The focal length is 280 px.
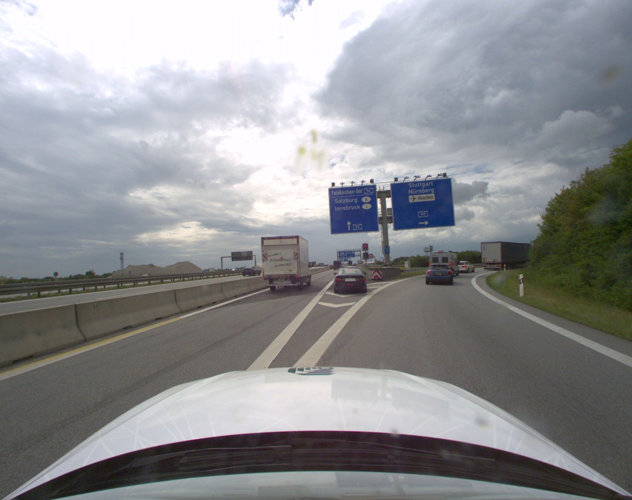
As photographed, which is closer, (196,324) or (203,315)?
(196,324)

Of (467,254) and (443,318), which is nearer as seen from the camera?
(443,318)

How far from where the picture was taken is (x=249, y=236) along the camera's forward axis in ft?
49.3

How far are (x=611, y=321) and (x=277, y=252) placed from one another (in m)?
12.2

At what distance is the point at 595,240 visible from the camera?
559 inches

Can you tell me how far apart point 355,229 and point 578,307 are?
2648 cm

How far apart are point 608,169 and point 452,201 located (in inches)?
769

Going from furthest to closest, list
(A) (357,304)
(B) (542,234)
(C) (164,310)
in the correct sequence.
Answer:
(B) (542,234) → (A) (357,304) → (C) (164,310)

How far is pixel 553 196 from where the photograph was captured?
31231 mm

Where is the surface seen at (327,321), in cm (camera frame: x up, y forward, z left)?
(-189, 746, -29)

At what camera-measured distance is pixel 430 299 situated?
11.4m

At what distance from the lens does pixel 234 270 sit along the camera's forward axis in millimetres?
54729

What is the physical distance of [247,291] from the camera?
50.9ft

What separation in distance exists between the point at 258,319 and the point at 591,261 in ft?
50.5

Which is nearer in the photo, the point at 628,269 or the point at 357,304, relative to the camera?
the point at 357,304

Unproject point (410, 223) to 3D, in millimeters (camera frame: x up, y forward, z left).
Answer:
(3106, 33527, -11038)

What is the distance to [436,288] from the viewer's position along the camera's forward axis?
16.2 metres

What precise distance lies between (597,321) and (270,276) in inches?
487

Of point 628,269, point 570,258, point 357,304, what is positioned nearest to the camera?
point 357,304

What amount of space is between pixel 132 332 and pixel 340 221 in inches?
1148

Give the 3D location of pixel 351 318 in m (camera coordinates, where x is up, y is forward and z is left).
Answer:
(-1.86, 7.62, -0.96)

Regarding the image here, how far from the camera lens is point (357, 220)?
34067 mm

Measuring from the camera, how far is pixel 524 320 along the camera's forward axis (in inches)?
281
